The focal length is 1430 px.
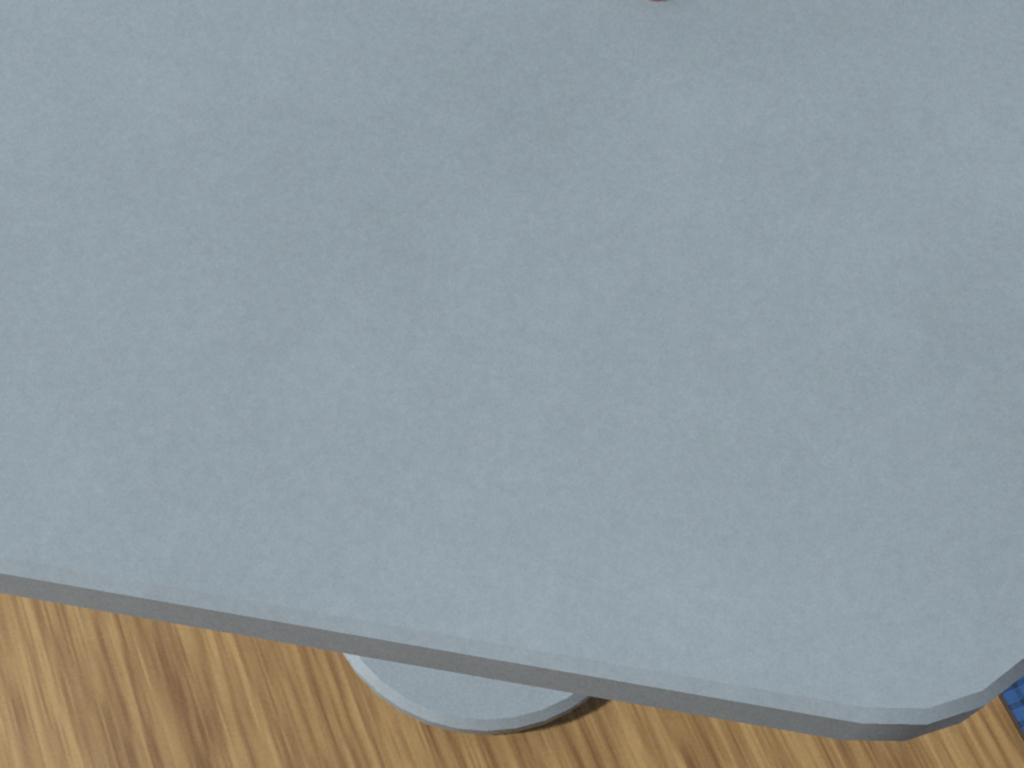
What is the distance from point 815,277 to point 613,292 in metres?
0.018

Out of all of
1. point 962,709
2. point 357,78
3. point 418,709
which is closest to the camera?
point 962,709

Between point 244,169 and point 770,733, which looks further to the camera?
point 770,733

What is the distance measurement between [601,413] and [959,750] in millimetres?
235

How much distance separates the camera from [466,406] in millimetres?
119

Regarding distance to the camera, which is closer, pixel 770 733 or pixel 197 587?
pixel 197 587

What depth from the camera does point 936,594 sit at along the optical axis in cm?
11.4

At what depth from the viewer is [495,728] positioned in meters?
0.312

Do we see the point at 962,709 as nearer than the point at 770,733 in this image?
Yes

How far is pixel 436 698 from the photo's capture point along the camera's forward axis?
1.025 feet

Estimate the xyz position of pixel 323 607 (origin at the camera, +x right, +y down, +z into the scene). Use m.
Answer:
(-0.015, 0.017, 0.111)

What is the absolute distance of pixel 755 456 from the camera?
0.118 m

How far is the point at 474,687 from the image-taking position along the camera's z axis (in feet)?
1.030

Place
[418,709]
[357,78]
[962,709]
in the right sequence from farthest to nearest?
[418,709], [357,78], [962,709]

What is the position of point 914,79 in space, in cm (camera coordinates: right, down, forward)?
(3.8, -2.9, 13.6)

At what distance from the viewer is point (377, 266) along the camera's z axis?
0.409 feet

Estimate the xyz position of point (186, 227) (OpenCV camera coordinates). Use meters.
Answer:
(-0.029, -0.014, 0.126)

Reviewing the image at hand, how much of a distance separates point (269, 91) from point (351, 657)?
0.205 m

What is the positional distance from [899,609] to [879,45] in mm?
56

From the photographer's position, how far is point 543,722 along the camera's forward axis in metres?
0.315

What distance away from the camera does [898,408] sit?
0.396ft
